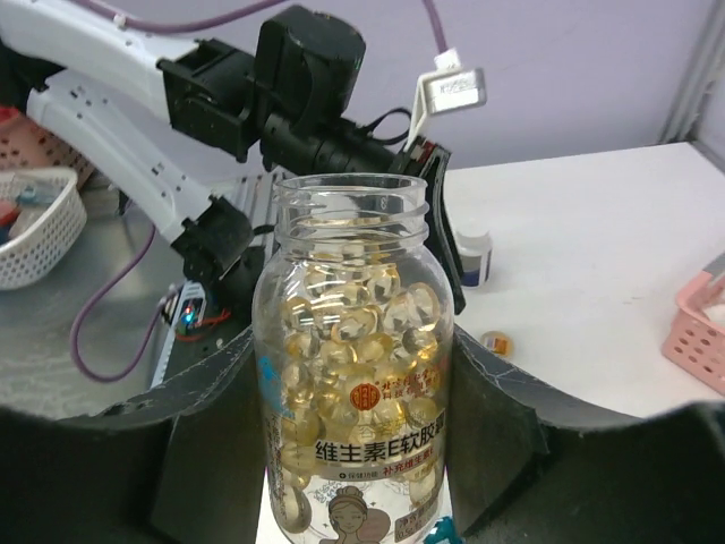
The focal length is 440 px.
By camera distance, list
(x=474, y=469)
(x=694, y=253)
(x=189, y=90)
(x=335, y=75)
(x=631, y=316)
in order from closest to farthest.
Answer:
(x=474, y=469) < (x=335, y=75) < (x=189, y=90) < (x=631, y=316) < (x=694, y=253)

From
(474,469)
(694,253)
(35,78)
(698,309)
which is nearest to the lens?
(474,469)

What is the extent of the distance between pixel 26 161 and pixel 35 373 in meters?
0.423

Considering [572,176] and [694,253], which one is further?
[572,176]

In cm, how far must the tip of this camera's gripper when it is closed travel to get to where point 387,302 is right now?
5.6

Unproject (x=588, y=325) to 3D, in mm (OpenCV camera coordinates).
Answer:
(268, 62, 521)

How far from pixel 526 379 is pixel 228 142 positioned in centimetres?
31.2

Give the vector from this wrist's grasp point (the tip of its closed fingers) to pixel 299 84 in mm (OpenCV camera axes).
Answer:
(-39, -138, 134)

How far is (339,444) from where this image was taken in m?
0.096

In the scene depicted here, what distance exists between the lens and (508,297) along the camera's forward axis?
0.565 metres

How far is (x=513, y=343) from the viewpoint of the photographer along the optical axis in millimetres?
515

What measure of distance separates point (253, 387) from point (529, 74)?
30.73 inches

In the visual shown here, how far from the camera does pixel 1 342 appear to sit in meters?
0.608

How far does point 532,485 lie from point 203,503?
0.054 metres

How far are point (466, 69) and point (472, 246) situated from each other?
262 mm

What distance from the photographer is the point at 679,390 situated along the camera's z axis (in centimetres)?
45.3

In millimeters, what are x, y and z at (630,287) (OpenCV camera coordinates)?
(339, 18, 555)

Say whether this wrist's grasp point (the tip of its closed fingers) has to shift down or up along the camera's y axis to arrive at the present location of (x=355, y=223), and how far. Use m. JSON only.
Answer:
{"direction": "up", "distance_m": 0.027}

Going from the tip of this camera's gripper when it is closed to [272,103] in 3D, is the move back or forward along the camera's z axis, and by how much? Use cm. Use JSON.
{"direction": "forward", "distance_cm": 16.1}

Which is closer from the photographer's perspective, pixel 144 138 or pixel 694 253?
pixel 144 138

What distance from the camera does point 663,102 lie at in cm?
77.4

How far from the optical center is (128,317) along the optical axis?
616 mm

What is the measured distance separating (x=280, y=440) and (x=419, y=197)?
2.52 inches

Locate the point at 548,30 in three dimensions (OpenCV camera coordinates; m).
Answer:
(0.291, -0.379, 0.683)

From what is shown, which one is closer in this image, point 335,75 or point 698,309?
point 335,75

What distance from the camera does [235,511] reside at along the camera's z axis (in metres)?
0.092

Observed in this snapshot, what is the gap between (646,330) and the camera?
0.509 m
